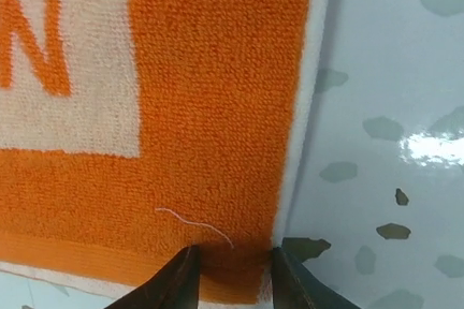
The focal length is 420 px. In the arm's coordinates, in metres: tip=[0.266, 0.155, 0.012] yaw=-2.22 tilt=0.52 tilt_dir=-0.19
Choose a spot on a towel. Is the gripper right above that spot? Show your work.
Towel: at (97, 106)
Spot straight below the gripper: (234, 257)
Offset right in the picture ≈ -0.043 m
Offset up in the picture ≈ 0.052 m
Picture right, in the arm's axes = (cos(yaw), sin(yaw)) = (cos(-2.22), sin(-2.22)) = (-0.605, -0.797)
Picture up, in the arm's axes = (-sin(yaw), cos(yaw)) = (0.797, -0.605)
Move = offset right × picture right + offset up × picture up = -0.043 × (-0.605, -0.797) + 0.052 × (0.797, -0.605) = (0.067, 0.003) m
Goal = tip + move = (0.266, 0.155) + (0.067, 0.003) = (0.333, 0.158) m
Distance to move = √(0.067² + 0.003²) = 0.067 m
Lined up (within 0.02 m)? 0.067 ≥ 0.02, so no
